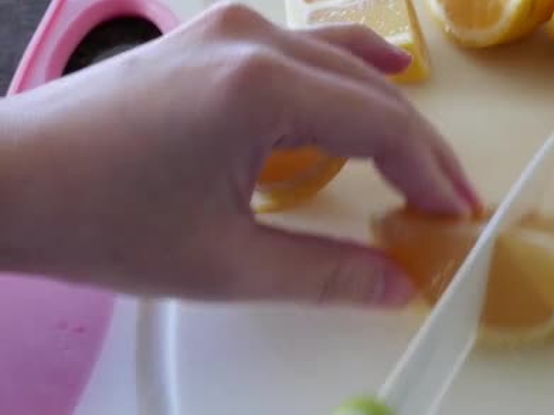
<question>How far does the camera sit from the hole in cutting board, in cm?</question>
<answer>Roughly 52.1 cm.</answer>
